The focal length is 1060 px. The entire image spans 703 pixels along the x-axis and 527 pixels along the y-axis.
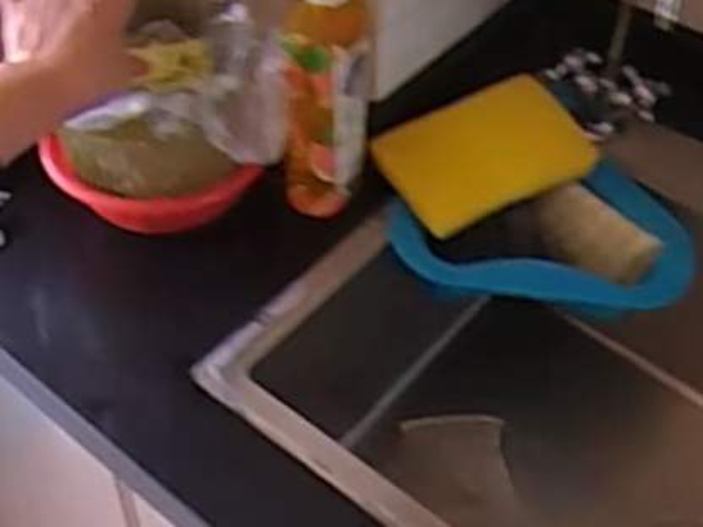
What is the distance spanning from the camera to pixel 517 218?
0.861 metres

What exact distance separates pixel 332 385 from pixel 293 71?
1.140 feet

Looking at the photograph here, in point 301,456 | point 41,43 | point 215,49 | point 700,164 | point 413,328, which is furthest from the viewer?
point 413,328

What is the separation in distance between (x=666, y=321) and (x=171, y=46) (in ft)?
1.565

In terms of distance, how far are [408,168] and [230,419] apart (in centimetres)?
23.8

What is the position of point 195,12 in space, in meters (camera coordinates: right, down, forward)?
(-0.119, -0.191, 0.792)

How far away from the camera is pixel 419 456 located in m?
0.897

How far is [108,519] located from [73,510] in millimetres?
47

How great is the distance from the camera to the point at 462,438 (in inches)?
35.27

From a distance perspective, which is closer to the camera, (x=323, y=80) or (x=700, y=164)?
(x=323, y=80)

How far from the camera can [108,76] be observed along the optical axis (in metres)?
0.672

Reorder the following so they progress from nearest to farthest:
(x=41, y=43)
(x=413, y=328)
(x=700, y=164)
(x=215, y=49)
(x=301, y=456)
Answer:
(x=41, y=43) < (x=301, y=456) < (x=215, y=49) < (x=700, y=164) < (x=413, y=328)

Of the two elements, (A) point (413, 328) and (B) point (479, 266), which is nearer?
(B) point (479, 266)

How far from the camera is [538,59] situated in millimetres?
876

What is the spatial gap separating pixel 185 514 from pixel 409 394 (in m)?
0.340

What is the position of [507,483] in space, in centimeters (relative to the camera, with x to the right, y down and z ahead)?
(12.9, 18.2, 89.5)

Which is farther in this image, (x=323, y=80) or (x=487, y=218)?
(x=487, y=218)

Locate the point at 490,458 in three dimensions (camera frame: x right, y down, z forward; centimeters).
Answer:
(11.5, 16.1, 89.1)

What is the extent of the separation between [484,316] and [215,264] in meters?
0.257

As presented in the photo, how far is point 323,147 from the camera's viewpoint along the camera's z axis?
77.2 centimetres

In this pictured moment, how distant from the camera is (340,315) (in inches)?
37.55

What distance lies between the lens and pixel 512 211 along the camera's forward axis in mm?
856

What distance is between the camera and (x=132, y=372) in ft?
2.792
